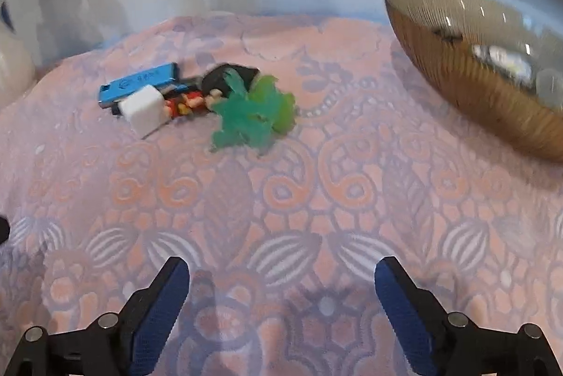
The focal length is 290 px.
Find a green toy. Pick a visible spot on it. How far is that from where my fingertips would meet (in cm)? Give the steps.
Where the fingertips would meet: pixel (281, 263), depth ≈ 12.9 cm
Green toy: pixel (259, 114), depth ≈ 16.8 cm
Forward = object depth - fingertip depth = 16.8 - 12.9 = 3.9 cm
Right of the fingertips ≈ -1.3 cm
Down from the fingertips ≈ -7.8 cm
Total distance = √(forward² + right² + down²) = √(3.9² + (-1.3)² + (-7.8)²) = 8.8 cm
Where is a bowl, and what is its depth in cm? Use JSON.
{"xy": [440, 23], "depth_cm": 23.2}
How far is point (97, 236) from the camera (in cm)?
14.3
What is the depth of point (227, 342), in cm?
10.9
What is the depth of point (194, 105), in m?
0.191
